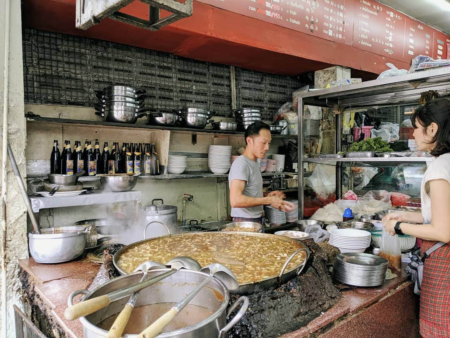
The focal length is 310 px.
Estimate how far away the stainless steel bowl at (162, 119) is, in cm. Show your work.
Edges: (147, 118), (177, 119)
Real span ≈ 34.0 cm
Apparent span = √((177 − 147)² + (119 − 118)²) = 30 px
Distance = focal length × real span / apparent span = 310 × 34.0 / 30 = 351.3 cm
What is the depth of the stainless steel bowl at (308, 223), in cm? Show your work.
Edges: (297, 226), (324, 222)
Real span ≈ 28.6 cm
Apparent span = √((324 − 297)² + (226 − 222)²) = 27 px
Distance = focal length × real span / apparent span = 310 × 28.6 / 27 = 328.4 cm
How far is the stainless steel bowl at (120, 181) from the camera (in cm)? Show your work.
Edges: (99, 180), (138, 179)
Real span ≈ 39.0 cm
Apparent span = √((138 − 99)² + (180 − 179)²) = 39 px
Distance = focal length × real span / apparent span = 310 × 39.0 / 39 = 310.0 cm
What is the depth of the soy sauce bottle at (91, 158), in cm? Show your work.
Edges: (89, 141), (90, 176)
Real span ≈ 37.0 cm
Apparent span = √((90 − 89)² + (176 − 141)²) = 35 px
Distance = focal length × real span / apparent span = 310 × 37.0 / 35 = 327.7 cm
